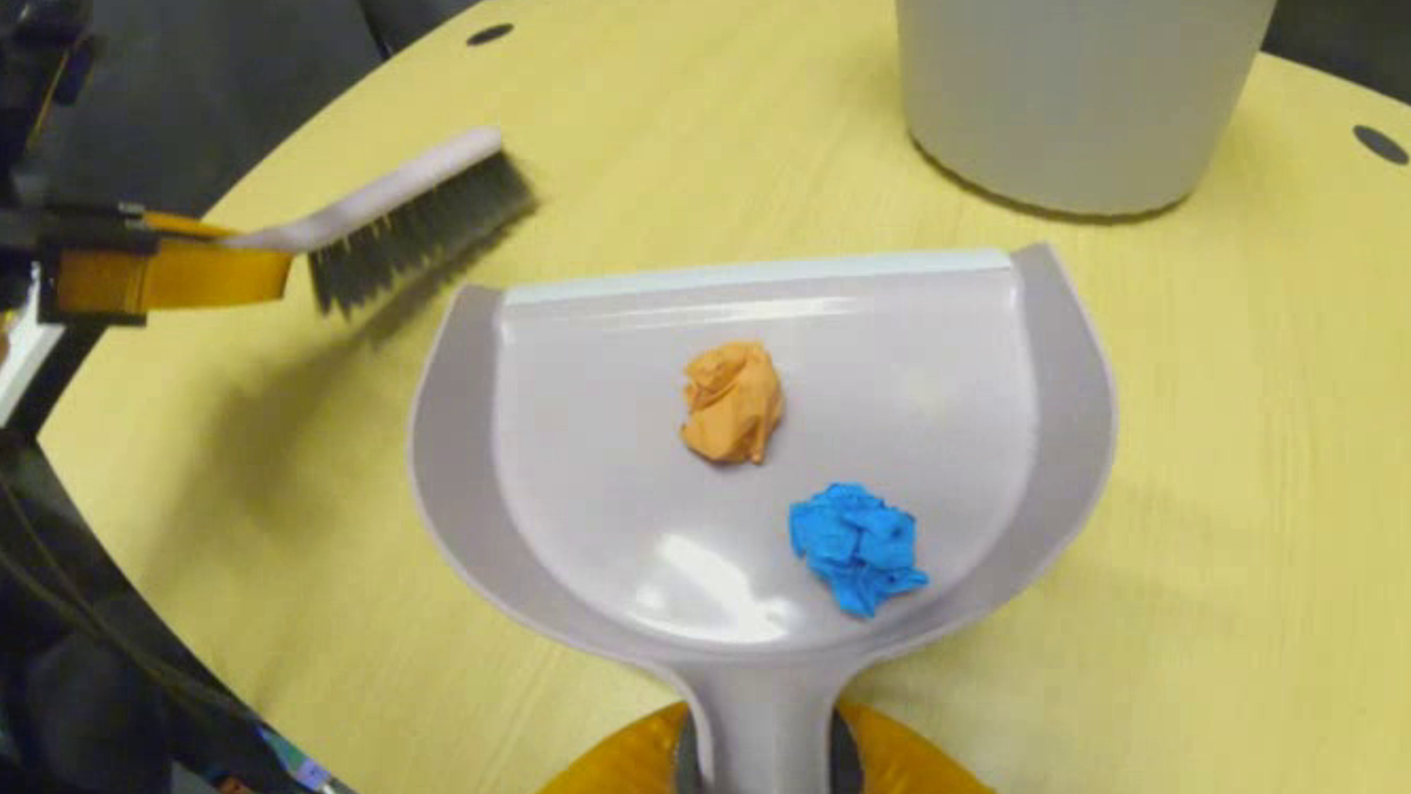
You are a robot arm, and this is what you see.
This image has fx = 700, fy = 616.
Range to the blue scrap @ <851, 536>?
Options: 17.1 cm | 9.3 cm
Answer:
17.1 cm
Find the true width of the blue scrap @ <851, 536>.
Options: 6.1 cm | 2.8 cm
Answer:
2.8 cm
